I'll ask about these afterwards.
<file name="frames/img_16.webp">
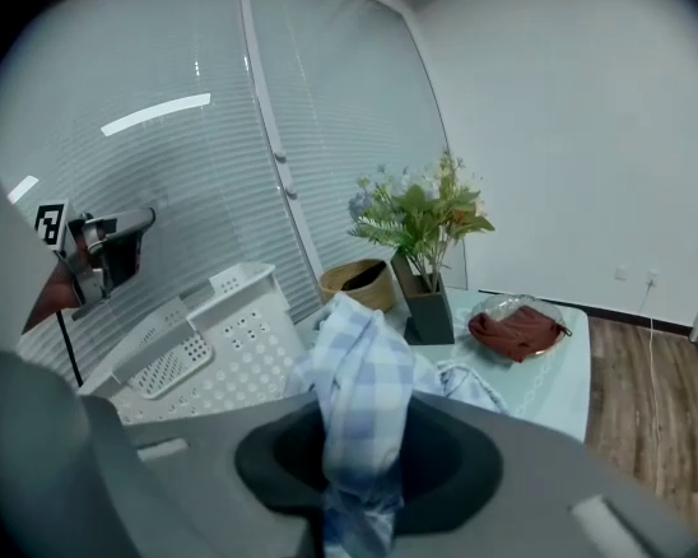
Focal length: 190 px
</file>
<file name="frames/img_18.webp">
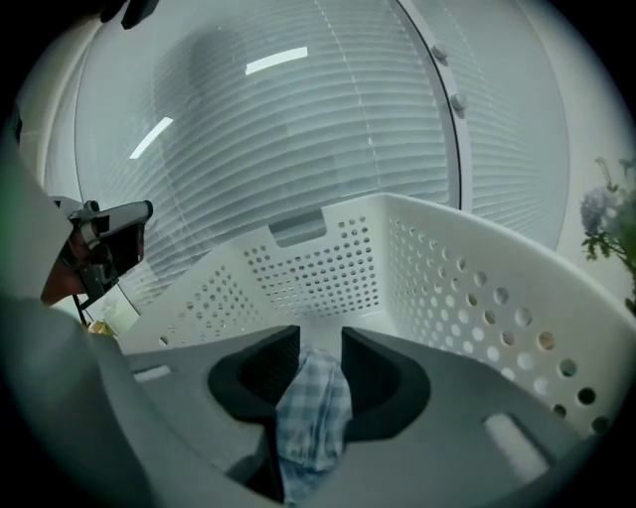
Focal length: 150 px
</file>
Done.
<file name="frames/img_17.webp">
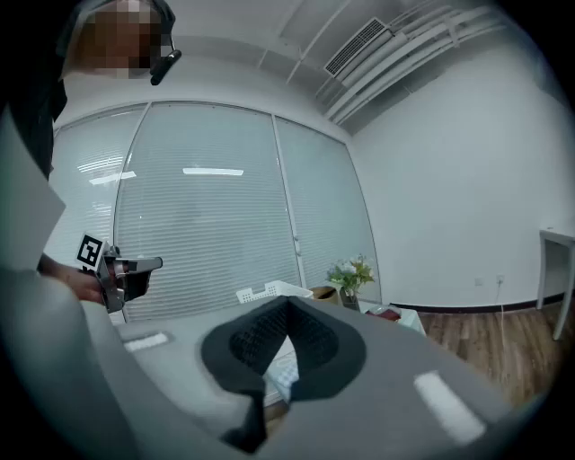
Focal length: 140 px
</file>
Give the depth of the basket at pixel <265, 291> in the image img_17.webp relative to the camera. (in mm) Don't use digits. seven hundred forty-nine millimetres
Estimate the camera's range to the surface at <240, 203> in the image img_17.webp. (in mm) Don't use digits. eight hundred forty-two millimetres
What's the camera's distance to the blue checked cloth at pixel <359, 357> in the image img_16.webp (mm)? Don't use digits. eighty-four millimetres
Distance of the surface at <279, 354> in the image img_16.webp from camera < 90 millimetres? nope
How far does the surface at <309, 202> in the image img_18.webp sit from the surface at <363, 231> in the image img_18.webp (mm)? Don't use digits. one hundred six millimetres
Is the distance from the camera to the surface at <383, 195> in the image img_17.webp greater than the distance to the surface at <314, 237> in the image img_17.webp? yep
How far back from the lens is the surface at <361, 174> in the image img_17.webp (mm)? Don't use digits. one thousand six hundred seventy millimetres
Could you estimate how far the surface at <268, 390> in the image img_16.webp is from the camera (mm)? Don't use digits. one hundred eighty-nine millimetres
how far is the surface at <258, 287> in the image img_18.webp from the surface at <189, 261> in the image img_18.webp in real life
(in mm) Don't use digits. two hundred eighteen millimetres
